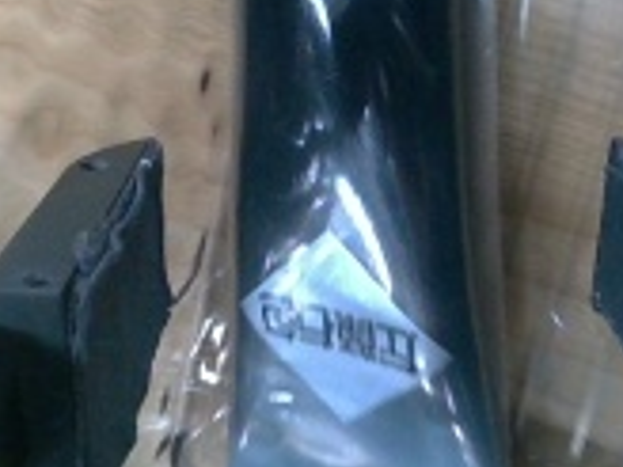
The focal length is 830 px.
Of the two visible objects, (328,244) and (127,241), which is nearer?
(127,241)

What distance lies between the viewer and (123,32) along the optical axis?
173 mm

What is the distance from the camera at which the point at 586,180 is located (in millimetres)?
144

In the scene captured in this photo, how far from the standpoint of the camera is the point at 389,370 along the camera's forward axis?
13.9 centimetres

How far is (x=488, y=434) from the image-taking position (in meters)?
0.141

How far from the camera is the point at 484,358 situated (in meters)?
0.138

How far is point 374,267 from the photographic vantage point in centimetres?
13.3

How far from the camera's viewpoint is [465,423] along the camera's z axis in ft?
0.459

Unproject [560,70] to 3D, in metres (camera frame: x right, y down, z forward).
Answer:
(0.043, -0.028, 0.141)

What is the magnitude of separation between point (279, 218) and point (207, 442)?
0.075m

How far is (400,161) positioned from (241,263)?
0.119 feet

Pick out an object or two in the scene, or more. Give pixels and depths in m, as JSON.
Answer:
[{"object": "black squeeze tube", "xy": [370, 153], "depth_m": 0.127}]

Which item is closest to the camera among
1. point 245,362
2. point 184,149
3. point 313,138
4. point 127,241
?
point 127,241

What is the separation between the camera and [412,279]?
5.20 inches

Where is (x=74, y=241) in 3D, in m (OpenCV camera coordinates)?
(-0.022, 0.001, 0.078)

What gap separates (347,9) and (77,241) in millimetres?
59

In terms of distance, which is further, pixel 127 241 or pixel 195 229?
pixel 195 229

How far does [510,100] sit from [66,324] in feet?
0.323
